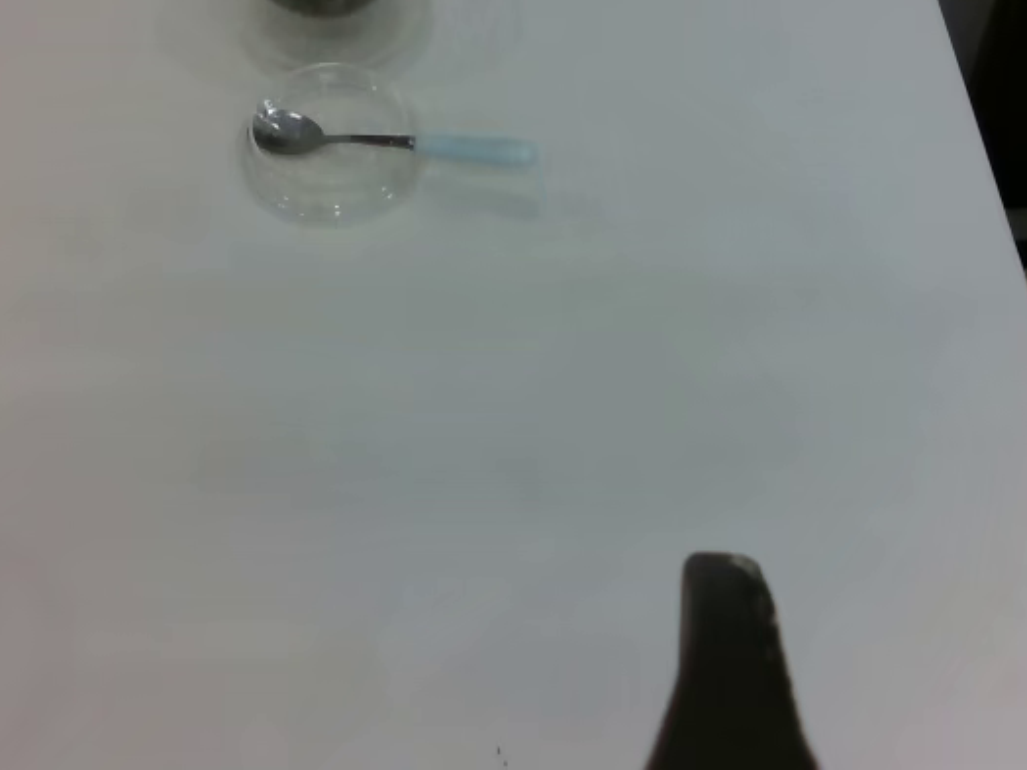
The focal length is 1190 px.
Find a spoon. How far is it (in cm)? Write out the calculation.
Pixel: (279, 132)
Endpoints: (254, 128), (528, 164)
Span in pixels = √((528 - 254)² + (164 - 128)²) = 276 px
Actual span ≈ 13.2 cm
Distance from the camera = focal length · actual span / span in pixels = 1190 · 13.2 / 276 = 56.9 cm
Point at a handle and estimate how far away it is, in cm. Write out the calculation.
Pixel: (496, 151)
Endpoints: (417, 142), (535, 155)
Span in pixels = √((535 - 417)² + (155 - 142)²) = 119 px
Actual span ≈ 5.8 cm
Distance from the camera = focal length · actual span / span in pixels = 1190 · 5.8 / 119 = 58.0 cm
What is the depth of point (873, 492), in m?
0.492
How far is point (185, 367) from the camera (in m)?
0.511
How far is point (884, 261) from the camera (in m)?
0.550
